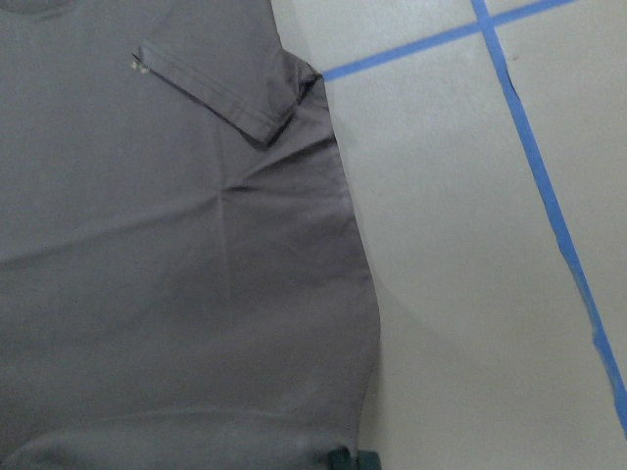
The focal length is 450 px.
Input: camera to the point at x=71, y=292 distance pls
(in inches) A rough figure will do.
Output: 16 inches or so.
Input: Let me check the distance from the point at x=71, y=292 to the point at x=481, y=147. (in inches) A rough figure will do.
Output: It's about 15 inches.
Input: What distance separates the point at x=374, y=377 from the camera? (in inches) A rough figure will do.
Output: That's 14 inches.
